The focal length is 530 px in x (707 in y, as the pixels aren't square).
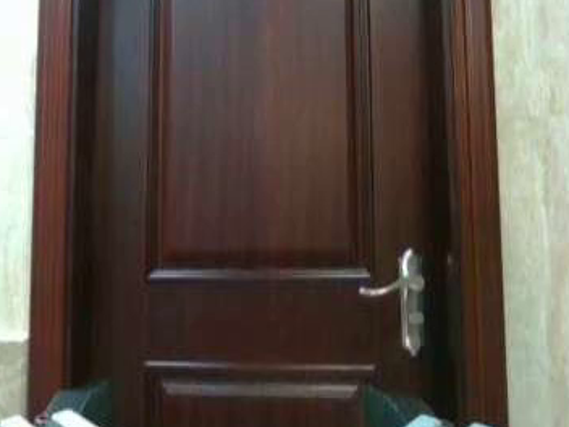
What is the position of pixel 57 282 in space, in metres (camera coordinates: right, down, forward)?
(-0.412, 0.093, 0.911)

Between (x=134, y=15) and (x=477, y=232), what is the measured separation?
736 mm

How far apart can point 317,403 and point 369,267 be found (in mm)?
219

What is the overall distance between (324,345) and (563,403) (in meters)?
0.40

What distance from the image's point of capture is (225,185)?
1056 millimetres

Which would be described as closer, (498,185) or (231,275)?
(498,185)

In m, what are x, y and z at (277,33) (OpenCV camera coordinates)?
(-0.018, -0.278, 1.094)

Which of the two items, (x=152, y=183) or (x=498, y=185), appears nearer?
(x=498, y=185)

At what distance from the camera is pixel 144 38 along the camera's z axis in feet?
3.55

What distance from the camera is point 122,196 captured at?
1.04 meters

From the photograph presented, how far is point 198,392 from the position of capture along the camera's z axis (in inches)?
39.77

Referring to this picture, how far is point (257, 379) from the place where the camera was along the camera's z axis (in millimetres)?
1018

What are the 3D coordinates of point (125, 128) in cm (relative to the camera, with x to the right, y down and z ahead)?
(-32.9, -13.2, 105.7)

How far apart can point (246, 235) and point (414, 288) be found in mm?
325

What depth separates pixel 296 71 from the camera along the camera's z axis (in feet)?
3.56

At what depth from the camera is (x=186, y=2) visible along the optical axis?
1.09 meters

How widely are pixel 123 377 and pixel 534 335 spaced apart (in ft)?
2.42

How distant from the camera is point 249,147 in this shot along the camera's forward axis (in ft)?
3.50

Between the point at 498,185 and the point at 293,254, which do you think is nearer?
the point at 498,185

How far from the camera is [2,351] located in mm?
901

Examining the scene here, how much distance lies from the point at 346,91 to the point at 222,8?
287 mm
